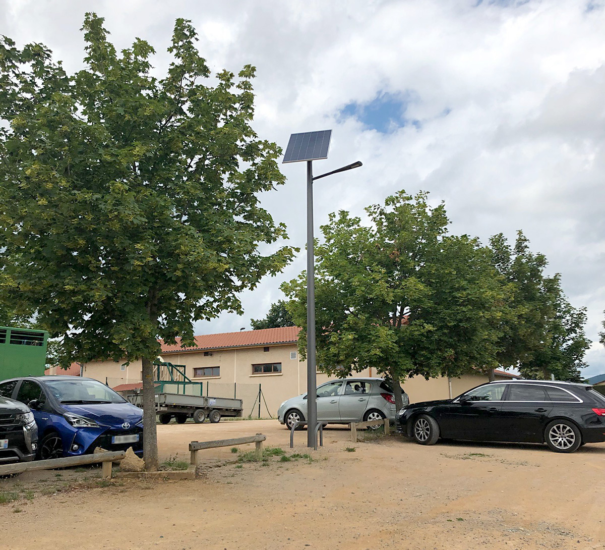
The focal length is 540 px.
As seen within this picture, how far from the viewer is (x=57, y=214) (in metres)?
7.07

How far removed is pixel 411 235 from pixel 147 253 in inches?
399

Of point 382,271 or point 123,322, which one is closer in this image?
point 123,322

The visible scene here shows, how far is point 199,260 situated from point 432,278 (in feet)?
31.4

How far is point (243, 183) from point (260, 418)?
22.8 meters

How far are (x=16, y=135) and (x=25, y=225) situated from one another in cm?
158

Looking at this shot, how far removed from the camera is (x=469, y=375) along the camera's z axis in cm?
3012

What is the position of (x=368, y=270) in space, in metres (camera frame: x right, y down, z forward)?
(1.91, -0.12, 15.61)

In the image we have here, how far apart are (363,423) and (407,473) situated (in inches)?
231

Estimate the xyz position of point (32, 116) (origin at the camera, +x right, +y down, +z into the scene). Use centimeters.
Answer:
(-373, -218, 749)

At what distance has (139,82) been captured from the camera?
8.24 m

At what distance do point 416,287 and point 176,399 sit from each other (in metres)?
12.1

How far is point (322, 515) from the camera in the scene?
6109 millimetres

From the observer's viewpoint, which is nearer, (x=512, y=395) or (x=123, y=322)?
(x=123, y=322)

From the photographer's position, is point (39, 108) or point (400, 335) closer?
point (39, 108)

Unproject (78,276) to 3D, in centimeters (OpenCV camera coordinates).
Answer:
(-306, 2, 742)

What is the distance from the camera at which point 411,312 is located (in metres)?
15.9

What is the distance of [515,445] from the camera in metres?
12.7

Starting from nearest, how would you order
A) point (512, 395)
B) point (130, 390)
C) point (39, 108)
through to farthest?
point (39, 108) → point (512, 395) → point (130, 390)

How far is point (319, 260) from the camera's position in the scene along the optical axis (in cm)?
1623

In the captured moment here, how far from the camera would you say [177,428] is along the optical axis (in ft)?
64.8

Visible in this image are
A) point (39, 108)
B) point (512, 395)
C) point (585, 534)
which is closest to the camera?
point (585, 534)

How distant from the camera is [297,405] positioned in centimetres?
1719
